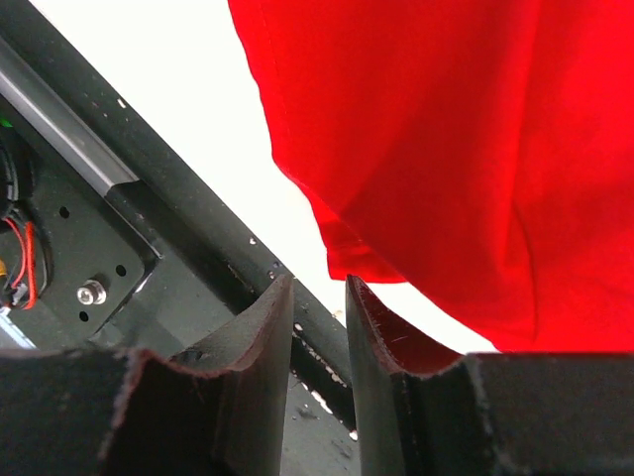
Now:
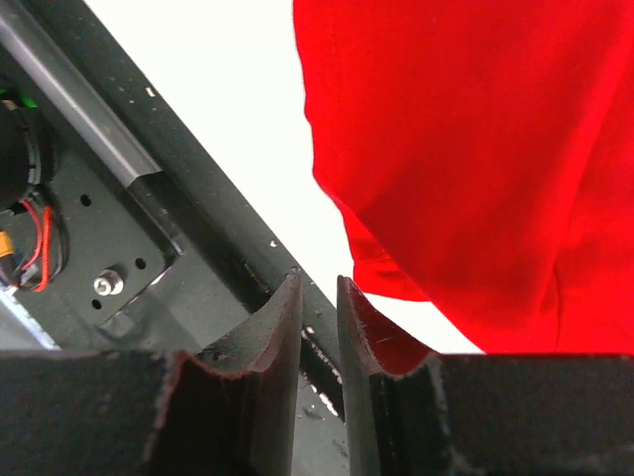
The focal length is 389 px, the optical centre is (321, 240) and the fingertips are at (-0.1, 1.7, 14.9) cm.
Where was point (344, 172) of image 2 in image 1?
[304, 156]
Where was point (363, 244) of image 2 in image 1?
[333, 229]
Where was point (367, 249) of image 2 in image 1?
[337, 234]
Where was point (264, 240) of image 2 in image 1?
[244, 238]
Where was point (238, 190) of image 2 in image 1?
[213, 192]
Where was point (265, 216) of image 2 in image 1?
[242, 215]
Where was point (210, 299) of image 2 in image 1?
[194, 303]
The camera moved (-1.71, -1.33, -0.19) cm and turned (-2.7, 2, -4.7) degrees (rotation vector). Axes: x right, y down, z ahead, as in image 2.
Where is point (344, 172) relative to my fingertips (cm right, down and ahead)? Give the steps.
Same point in image 1: (304, 156)
Lens distortion: small
Corrected for the turn = (304, 156) rotated by (2.7, -2, 4.7) degrees = (298, 135)
Shift in x = 298 - 344 = -46 px
Pixels from centre = 298 - 321 = -23 px
Depth = (focal length × move right - pixels from centre × move ahead) / shift = (389 × (-1.71) - (-23) × (-0.19)) / (-46) = (-665.19 - 4.37) / (-46) = -669.56 / (-46) = 14.6 cm
Right of the camera = (x - centre x) × depth / focal length = (344 - 321) × 14.6 / 389 = 0.9 cm
Down from the camera = (y - centre y) × depth / focal length = (172 - 240) × 14.6 / 389 = -2.6 cm
From the fingertips = (right, down, depth) - fingertips = (0.9, -2.6, 14.6) - (-0.1, 1.7, 14.9) = (1.0, -4.3, -0.3) cm
Between the fingers? no
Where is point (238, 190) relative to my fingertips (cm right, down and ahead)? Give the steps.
Same point in image 1: (213, 192)
Lens distortion: small
Corrected for the turn = (213, 192) rotated by (2.7, -2, 4.7) degrees = (203, 163)
Shift in x = 203 - 238 = -35 px
Pixels from centre = 203 - 321 = -118 px
Depth = (focal length × move right - pixels from centre × move ahead) / shift = (389 × (-1.71) - (-118) × (-0.19)) / (-35) = (-665.19 - 22.42) / (-35) = -687.61 / (-35) = 19.6 cm
Right of the camera = (x - centre x) × depth / focal length = (238 - 321) × 19.6 / 389 = -4.2 cm
Down from the camera = (y - centre y) × depth / focal length = (190 - 240) × 19.6 / 389 = -2.5 cm
From the fingertips = (right, down, depth) - fingertips = (-4.2, -2.5, 19.6) - (-0.1, 1.7, 14.9) = (-4.1, -4.2, 4.7) cm
Between the fingers? no
